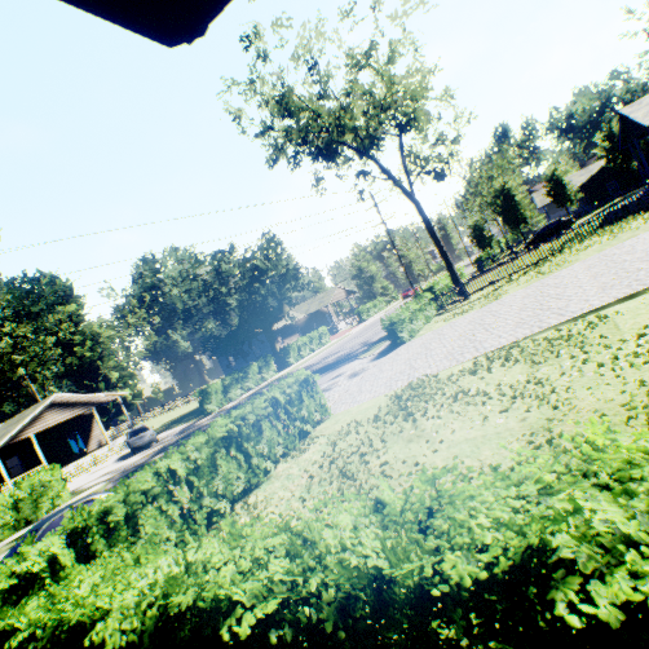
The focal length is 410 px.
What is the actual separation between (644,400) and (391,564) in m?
5.22

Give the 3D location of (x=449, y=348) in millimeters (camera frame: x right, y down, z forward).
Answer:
(4665, 909, 15593)

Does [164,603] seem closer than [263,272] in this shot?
Yes

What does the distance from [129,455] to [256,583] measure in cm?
3123

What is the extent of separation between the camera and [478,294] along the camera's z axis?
1231 inches

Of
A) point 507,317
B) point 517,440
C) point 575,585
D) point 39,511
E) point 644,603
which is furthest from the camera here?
point 39,511

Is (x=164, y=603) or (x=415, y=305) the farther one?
(x=415, y=305)

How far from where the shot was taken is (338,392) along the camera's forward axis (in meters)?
19.0

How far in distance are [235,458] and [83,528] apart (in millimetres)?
4040

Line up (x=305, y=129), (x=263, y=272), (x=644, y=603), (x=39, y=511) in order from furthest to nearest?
(x=263, y=272)
(x=305, y=129)
(x=39, y=511)
(x=644, y=603)

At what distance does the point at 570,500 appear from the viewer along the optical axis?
212cm

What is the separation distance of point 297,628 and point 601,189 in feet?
207

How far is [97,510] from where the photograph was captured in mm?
7949

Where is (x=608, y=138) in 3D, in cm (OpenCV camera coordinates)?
(2942, -1922, 4371)

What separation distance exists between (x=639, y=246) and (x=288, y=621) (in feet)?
57.9

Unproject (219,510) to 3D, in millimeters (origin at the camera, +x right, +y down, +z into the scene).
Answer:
(-2549, 4485, 9892)

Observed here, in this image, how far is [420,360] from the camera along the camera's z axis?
1636 centimetres

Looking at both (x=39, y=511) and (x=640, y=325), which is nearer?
(x=640, y=325)

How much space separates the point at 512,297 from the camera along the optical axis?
19.2 m

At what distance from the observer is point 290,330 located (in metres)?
61.2

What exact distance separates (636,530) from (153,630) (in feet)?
13.2

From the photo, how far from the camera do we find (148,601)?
416 centimetres

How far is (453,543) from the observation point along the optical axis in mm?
2342
